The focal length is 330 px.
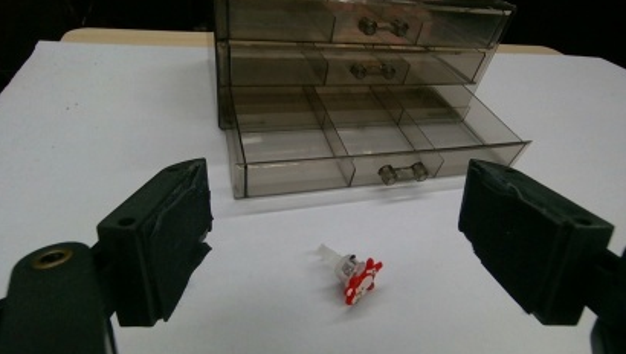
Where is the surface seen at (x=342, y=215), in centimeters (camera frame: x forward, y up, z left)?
(21.4, -2.5, -1.9)

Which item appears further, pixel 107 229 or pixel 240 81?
pixel 240 81

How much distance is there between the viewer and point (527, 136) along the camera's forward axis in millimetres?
323

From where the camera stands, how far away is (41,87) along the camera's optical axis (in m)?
0.271

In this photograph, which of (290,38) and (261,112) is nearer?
(290,38)

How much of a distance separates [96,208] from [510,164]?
300 millimetres

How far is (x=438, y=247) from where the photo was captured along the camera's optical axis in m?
0.206

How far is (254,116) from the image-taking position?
0.909 ft

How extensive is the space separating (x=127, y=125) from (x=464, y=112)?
0.961ft

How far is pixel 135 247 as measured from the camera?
0.066m

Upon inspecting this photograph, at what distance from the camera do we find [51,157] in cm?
21.6

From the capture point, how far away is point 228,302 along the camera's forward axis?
0.163 meters

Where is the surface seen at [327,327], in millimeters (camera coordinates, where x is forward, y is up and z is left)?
(161, -73, -7)

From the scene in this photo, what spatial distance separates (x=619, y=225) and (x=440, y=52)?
18.8cm

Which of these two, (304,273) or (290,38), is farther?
(290,38)

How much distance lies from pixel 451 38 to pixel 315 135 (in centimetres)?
13.2

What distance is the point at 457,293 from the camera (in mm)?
184

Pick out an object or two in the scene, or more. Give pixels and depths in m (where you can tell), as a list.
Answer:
- white table sheet (89, 130): 0.241 m
- smoky clear drawer box (358, 90)
